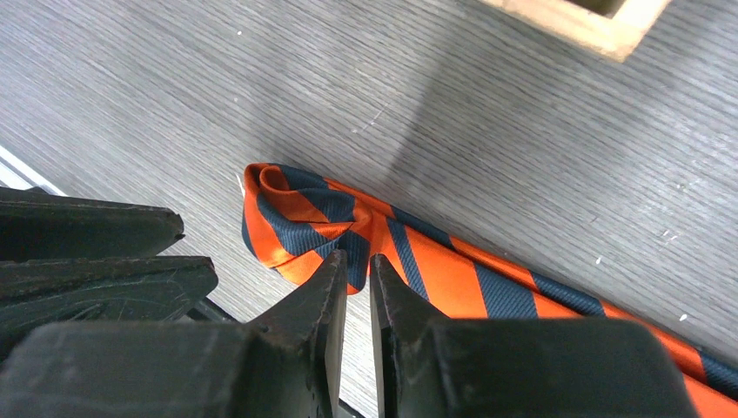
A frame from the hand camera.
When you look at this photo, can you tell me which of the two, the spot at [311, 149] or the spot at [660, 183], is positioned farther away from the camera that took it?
The spot at [311, 149] is the more distant one.

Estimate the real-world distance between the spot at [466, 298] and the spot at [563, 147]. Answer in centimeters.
Somewhere around 6.9cm.

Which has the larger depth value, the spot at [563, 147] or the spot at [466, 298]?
The spot at [466, 298] sits farther back.

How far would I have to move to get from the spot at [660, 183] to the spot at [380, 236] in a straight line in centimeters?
About 10.1cm apart.

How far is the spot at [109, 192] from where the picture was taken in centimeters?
I'd say 26.2cm.

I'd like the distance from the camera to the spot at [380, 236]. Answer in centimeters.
Estimated at 16.3cm.

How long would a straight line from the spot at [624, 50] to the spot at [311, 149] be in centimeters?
Close to 12.6cm.

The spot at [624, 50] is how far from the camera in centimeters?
Looks like 7.3cm.

